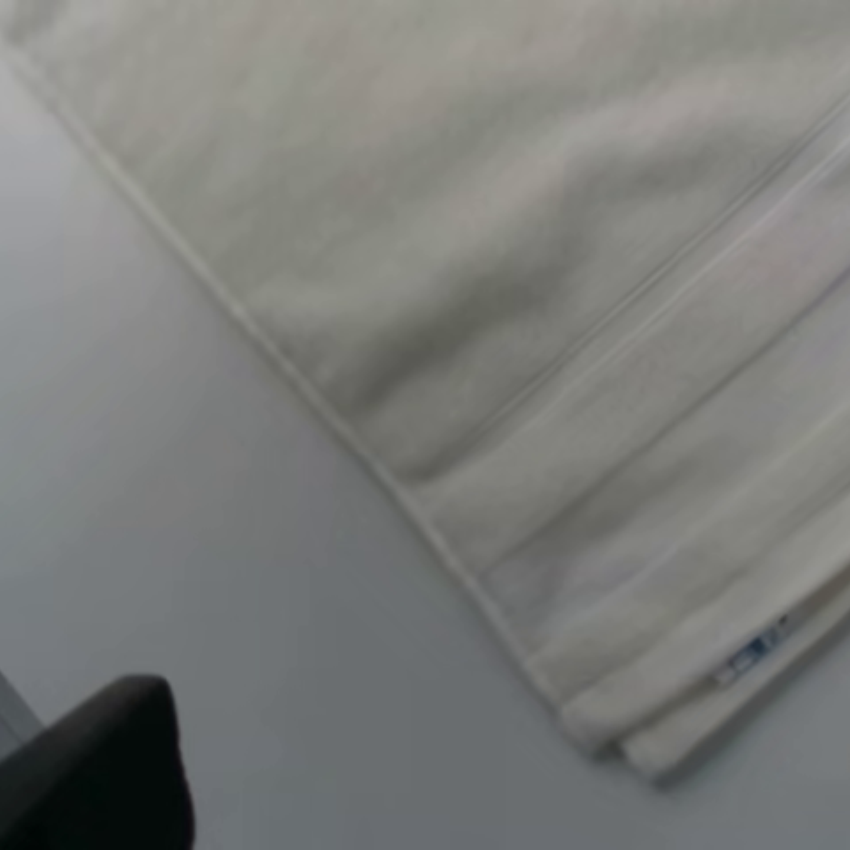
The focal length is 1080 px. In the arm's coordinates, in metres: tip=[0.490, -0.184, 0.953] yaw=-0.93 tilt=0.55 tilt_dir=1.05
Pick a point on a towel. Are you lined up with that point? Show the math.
Towel: at (687, 300)
Spot straight below the gripper: (716, 599)
Offset right in the image: about -0.008 m
Offset up in the image: about 0.092 m
Image right, in the arm's axes = (cos(yaw), sin(yaw)) = (cos(-0.93), sin(-0.93)) = (0.598, -0.802)
Image up, in the arm's axes = (-sin(yaw), cos(yaw)) = (0.802, 0.598)
Move = offset right * image right + offset up * image up = -0.008 * (0.598, -0.802) + 0.092 * (0.802, 0.598) = (0.069, 0.061) m
New position = tip + move = (0.490, -0.184) + (0.069, 0.061) = (0.559, -0.123) m
Distance to move = sqrt(0.069^2 + 0.061^2) = 0.092 m
Lined up (within 0.02 m)? 0.092 >= 0.02, so no
